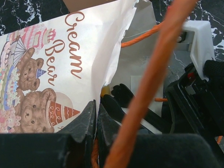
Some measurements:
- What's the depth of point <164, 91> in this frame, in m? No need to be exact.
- Estimated at 0.30 meters.
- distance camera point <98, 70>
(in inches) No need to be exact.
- It's 6 inches away.
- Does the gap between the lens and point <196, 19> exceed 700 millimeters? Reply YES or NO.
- NO.
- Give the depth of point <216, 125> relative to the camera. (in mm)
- It's about 161 millimeters away.
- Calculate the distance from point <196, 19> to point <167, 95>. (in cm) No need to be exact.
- About 24 centimeters, straight-line.
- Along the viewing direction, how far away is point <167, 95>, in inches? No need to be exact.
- It's about 7 inches away.
